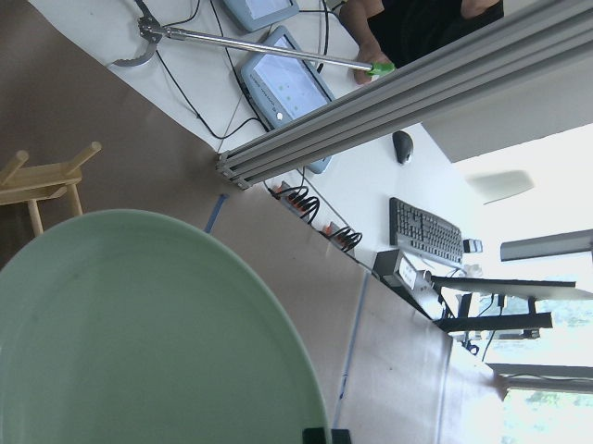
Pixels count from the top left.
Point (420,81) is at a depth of 45.1 cm.
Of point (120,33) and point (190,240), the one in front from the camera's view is point (190,240).
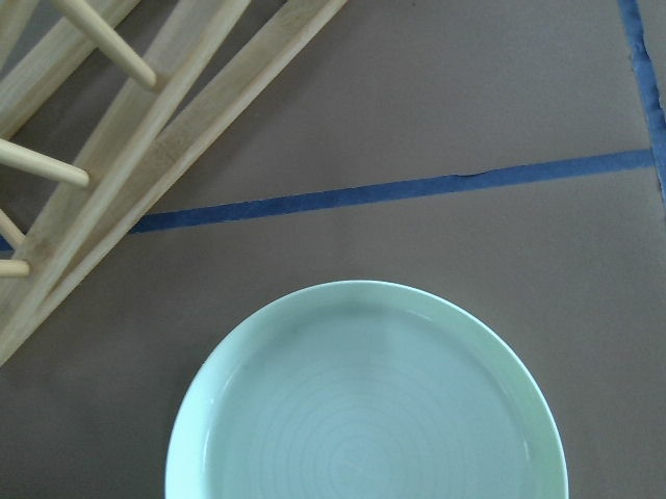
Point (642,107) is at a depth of 25.1 cm.
